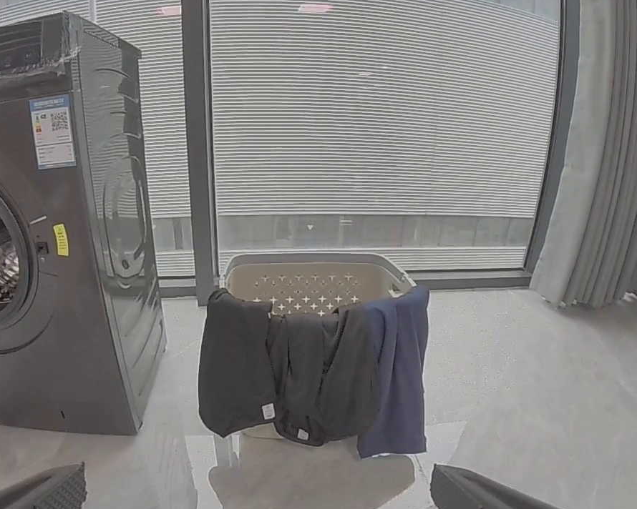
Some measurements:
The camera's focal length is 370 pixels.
viewer distance to the surface at (309,17): 118.0 centimetres
viewer distance to the surface at (192,342): 108.4 centimetres
viewer distance to the surface at (187,232): 132.5 centimetres
